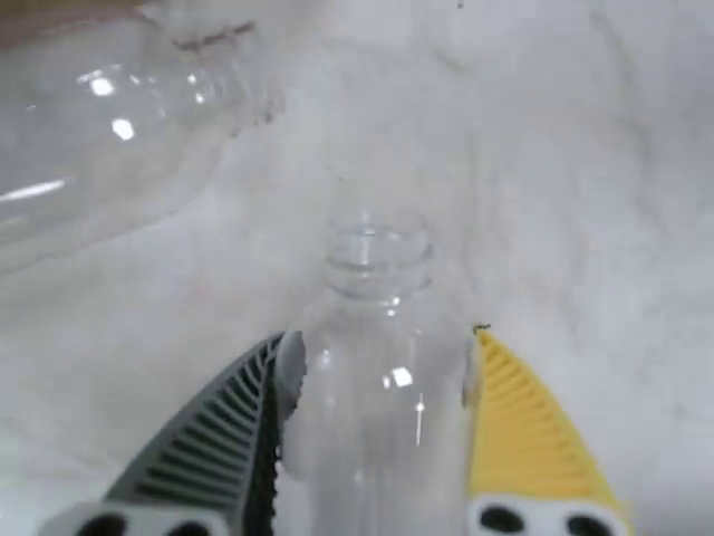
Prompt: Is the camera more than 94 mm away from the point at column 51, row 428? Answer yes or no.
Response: yes

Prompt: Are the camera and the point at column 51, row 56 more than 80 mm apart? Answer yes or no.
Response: yes

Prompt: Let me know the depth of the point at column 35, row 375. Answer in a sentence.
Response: Measured from the camera, the point at column 35, row 375 is 140 mm away.

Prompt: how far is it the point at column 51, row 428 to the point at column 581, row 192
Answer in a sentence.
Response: The Euclidean distance from the point at column 51, row 428 to the point at column 581, row 192 measures 160 mm.

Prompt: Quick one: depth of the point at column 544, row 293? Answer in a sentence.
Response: The point at column 544, row 293 lies at roughly 138 mm from the camera.

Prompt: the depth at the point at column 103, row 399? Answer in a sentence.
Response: As far as I can tell, the point at column 103, row 399 is 141 mm from the camera.

